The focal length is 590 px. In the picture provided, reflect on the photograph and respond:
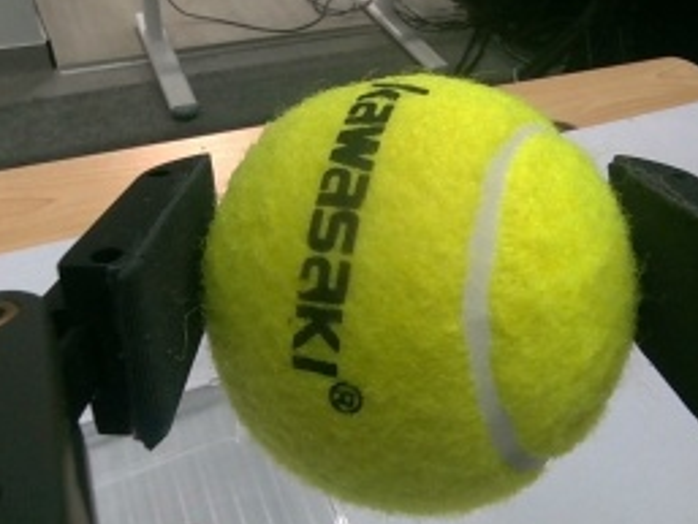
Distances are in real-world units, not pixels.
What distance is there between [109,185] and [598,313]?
0.378 metres

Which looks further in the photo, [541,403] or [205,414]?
[205,414]

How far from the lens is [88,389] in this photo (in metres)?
0.081

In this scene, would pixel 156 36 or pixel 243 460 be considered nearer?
pixel 243 460

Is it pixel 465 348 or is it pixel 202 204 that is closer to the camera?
pixel 465 348

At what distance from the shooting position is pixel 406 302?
3.00 inches

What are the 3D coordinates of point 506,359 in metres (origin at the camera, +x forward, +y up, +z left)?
(0.077, -0.013, -0.021)

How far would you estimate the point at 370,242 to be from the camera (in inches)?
3.05

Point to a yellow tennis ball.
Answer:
(422, 289)

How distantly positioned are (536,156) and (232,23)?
2.012 m

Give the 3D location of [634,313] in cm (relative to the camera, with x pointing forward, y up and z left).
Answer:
(9.2, -0.8, -4.5)

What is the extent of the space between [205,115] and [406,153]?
1.565 metres

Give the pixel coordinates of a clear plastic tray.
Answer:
(205, 503)

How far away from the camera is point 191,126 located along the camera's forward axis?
151.2 centimetres

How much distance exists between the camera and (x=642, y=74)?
1.967 ft

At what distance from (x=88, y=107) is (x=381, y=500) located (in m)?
1.656

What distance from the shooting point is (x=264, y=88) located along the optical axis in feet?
5.487

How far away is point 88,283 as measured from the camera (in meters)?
0.077

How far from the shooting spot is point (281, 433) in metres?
0.088
